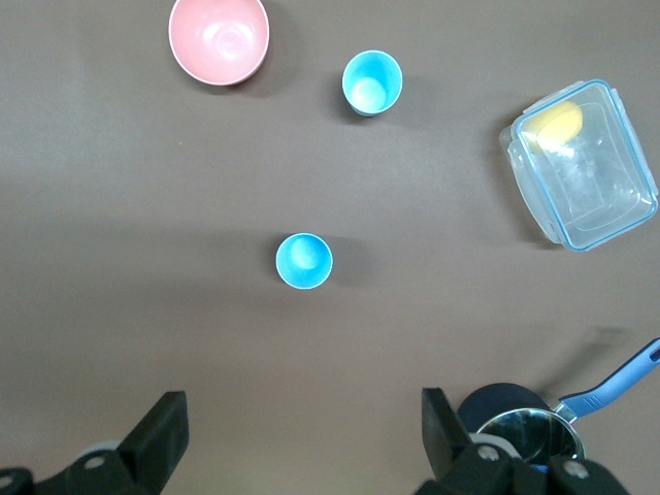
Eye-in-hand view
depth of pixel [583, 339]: 63.1 centimeters
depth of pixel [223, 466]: 68.4 centimeters
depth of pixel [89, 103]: 59.7 centimeters
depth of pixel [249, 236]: 62.5 centimeters
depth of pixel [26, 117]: 60.1 centimeters
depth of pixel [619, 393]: 56.8 centimeters
